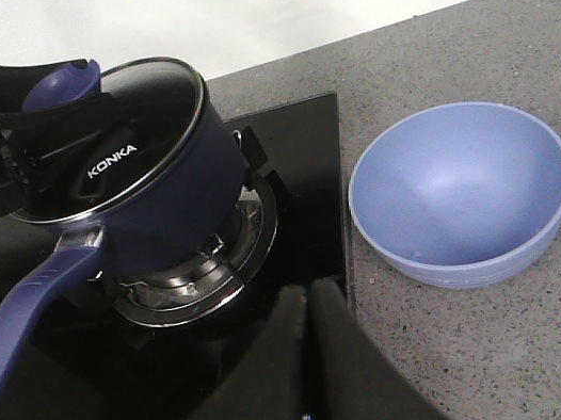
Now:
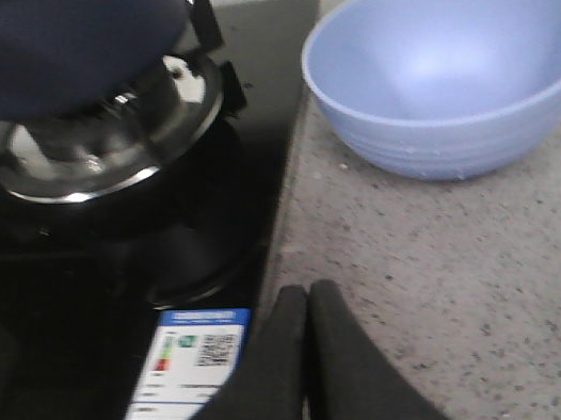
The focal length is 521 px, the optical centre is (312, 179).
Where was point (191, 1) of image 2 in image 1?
[239, 136]
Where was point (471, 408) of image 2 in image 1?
out of view
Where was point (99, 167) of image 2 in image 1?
[196, 291]
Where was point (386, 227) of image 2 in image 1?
[435, 325]
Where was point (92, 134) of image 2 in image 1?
[188, 268]
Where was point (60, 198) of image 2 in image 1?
[171, 324]
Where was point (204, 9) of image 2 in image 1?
[251, 140]
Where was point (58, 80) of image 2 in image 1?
[168, 247]
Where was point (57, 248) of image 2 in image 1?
[181, 369]
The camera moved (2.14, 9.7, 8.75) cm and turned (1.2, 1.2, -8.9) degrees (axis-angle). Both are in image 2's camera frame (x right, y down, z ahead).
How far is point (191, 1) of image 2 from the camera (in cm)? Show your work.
Match in image 1: (239, 136)
Lens distortion: small
Without the rotation = (239, 136) rotated by (-1.2, -1.2, 8.9) degrees = (235, 135)
Shift in y = 135 - 1 = 134 px
Pixels from centre = 135 - 179 = -44 px
Depth = (focal length · move down - pixels from centre · move ahead) / shift = (521 · 9.7 - (-44) · 8.75) / 134 = (5053.7 - (-385)) / 134 = 5438.7 / 134 = 40.6 cm
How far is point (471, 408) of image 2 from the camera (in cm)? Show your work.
Match in image 1: out of view, so can't triangulate
Estimated depth ≈ 21.0 cm
